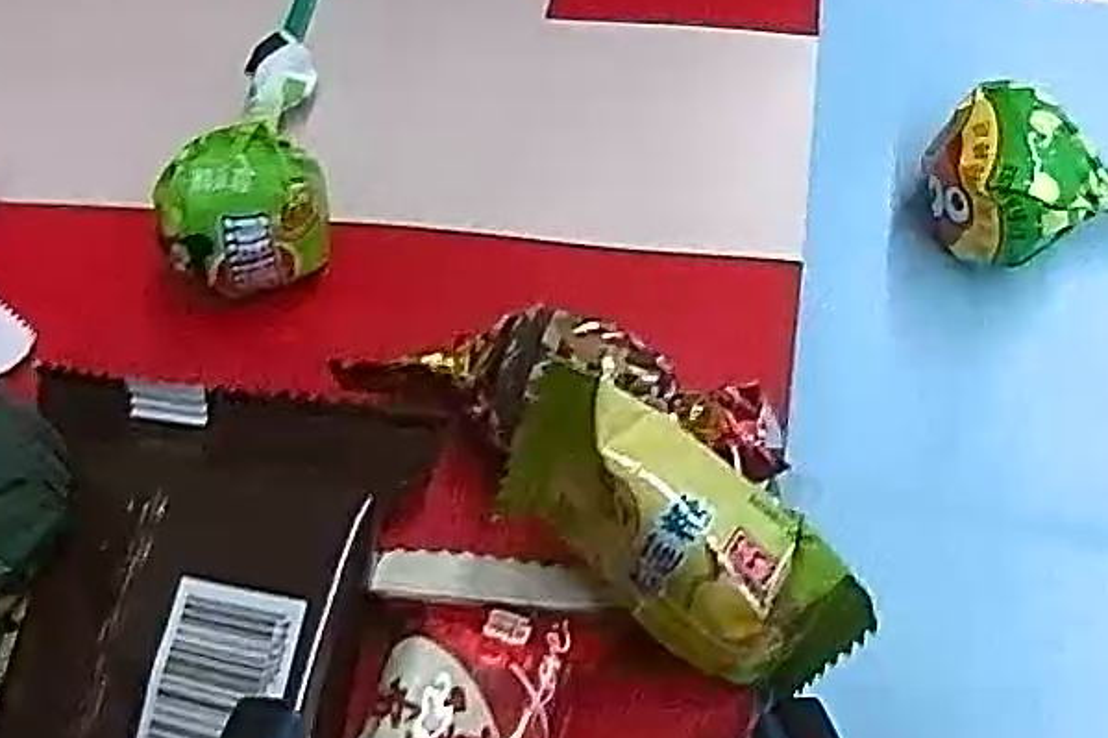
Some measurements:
**The barcode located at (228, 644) is the target. Which way does the green packet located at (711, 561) have to move in the image to reach it, right or left?**
left

**Is the 8 mm finger gap wide enough to fit the green packet?**
nope

